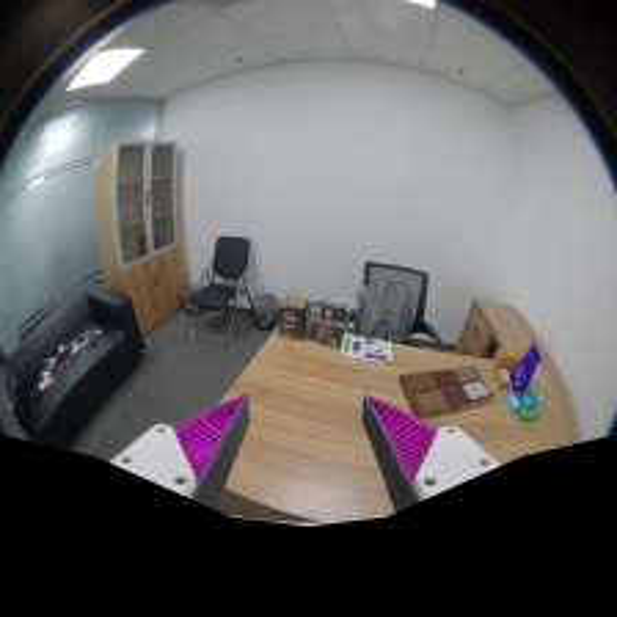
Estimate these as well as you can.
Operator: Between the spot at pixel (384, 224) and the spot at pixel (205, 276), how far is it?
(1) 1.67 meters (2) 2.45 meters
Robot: 1
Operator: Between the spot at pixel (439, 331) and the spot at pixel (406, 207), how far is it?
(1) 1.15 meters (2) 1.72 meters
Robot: 1
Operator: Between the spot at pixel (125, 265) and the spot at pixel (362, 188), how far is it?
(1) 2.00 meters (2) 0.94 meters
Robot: 1
